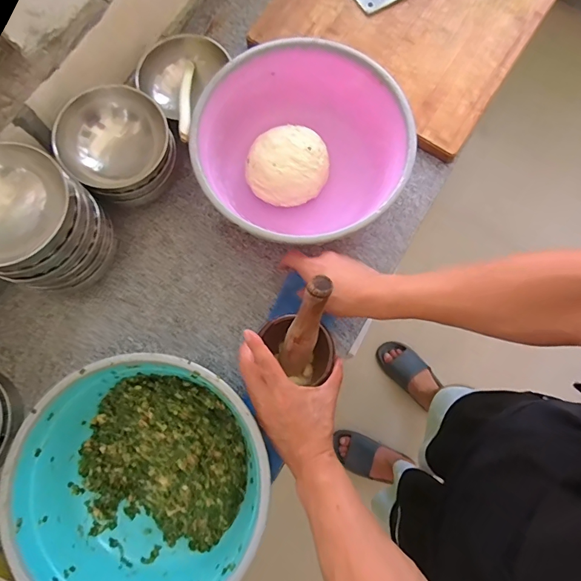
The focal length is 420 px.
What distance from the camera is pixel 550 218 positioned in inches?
63.30

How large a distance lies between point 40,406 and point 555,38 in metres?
1.991

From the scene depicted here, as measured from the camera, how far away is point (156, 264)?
2.064 feet

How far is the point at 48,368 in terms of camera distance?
59.6 cm

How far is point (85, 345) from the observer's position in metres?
0.604

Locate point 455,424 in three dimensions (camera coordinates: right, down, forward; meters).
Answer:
(0.291, 0.236, 0.729)

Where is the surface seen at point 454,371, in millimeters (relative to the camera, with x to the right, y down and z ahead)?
(517, 256, 1303)

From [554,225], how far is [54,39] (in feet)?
5.564

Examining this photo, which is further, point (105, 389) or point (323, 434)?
point (105, 389)

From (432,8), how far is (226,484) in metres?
0.809

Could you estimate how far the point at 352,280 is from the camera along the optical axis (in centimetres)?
49.9

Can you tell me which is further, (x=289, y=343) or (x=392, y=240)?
(x=392, y=240)

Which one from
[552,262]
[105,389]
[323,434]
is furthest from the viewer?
[105,389]

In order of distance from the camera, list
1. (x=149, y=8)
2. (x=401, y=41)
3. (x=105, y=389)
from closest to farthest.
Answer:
(x=105, y=389)
(x=149, y=8)
(x=401, y=41)

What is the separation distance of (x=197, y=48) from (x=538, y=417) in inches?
27.79

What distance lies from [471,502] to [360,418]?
0.888 m

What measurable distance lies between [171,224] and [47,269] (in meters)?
0.203

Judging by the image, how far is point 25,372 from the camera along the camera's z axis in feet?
1.950

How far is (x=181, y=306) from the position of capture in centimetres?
61.6

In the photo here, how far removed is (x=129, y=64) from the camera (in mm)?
631

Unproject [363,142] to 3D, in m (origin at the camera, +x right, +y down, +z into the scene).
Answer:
(0.112, -0.226, 0.638)

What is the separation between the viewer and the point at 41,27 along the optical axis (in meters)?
0.507
